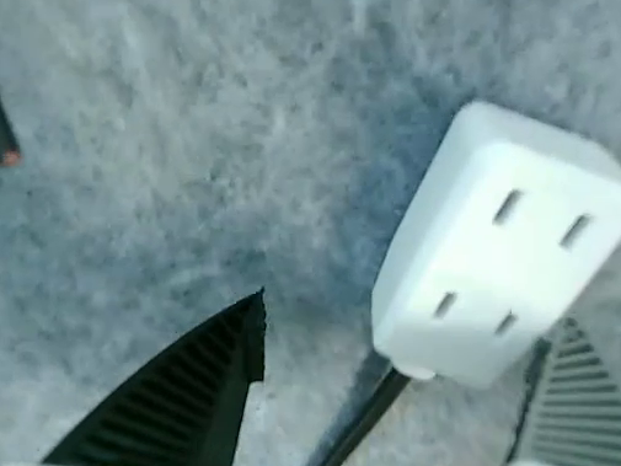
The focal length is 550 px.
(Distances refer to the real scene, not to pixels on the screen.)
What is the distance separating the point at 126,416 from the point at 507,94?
100 mm

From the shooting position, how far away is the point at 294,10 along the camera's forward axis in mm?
120

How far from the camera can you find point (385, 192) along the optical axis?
133 mm

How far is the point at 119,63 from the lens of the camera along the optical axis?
126 mm

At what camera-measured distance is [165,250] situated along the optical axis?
0.144m

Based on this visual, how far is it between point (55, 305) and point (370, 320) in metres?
0.087

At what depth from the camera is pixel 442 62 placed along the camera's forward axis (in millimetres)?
121

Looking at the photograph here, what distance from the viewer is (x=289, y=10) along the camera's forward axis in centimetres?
12.0

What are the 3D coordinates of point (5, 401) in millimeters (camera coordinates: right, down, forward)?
(-93, 51, 167)

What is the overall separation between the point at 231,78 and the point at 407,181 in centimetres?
4.7

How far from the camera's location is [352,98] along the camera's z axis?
0.413 feet

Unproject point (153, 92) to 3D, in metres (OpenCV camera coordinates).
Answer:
(-0.037, -0.032, 0.128)

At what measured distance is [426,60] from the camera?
0.399ft

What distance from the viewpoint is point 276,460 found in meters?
0.168

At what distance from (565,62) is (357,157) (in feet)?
0.157

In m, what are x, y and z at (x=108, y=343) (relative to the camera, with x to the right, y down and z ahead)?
(-0.057, 0.031, 0.156)

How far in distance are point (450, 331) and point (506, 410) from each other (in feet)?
0.158

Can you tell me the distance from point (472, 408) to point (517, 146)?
82 millimetres
